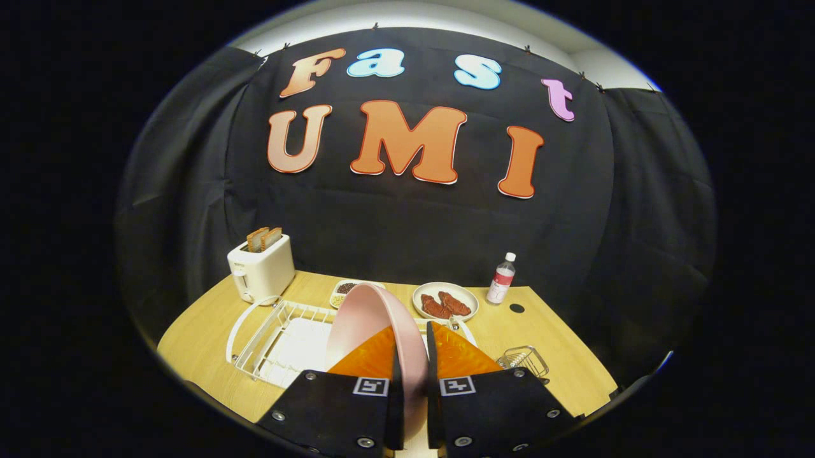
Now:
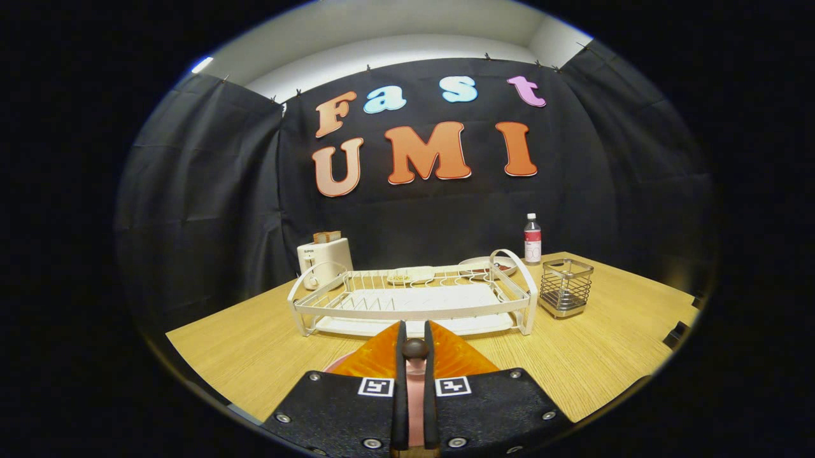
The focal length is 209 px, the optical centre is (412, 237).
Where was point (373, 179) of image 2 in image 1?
[332, 161]
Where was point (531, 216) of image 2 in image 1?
[509, 257]
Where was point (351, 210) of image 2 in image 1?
[300, 192]
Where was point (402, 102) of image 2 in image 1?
[399, 70]
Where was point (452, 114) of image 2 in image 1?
[457, 100]
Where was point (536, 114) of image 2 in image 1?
[558, 128]
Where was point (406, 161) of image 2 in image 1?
[379, 146]
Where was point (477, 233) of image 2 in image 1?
[440, 251]
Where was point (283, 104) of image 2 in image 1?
[264, 57]
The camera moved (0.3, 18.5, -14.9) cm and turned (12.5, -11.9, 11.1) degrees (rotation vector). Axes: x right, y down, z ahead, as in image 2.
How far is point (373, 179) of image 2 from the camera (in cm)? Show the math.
In image 1: (332, 161)
Lens distortion: too large to triangulate
Depth ≈ 85.6 cm
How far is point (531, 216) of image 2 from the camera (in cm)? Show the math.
In image 1: (509, 257)
Lens distortion: too large to triangulate
Depth ≈ 60.2 cm
